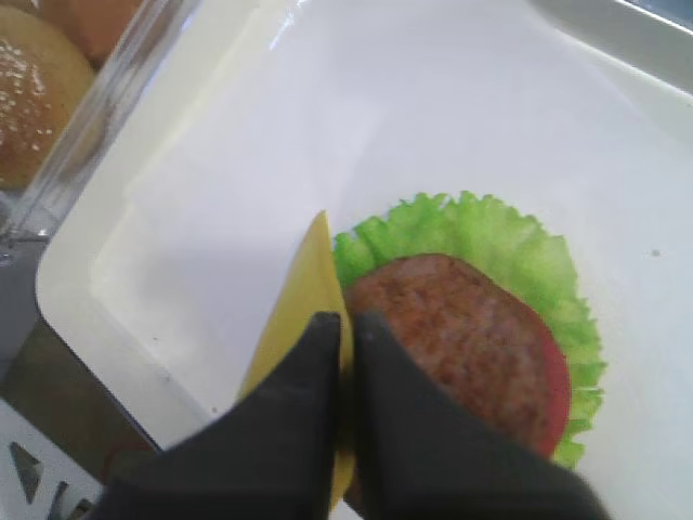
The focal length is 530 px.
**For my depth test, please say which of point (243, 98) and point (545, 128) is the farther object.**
point (243, 98)

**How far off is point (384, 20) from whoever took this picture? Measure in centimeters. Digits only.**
24.3

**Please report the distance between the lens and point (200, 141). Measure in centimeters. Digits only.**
27.2

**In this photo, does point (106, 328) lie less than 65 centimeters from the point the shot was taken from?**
Yes.

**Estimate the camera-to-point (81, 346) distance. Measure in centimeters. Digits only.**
26.3

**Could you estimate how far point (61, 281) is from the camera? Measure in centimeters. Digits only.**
27.7

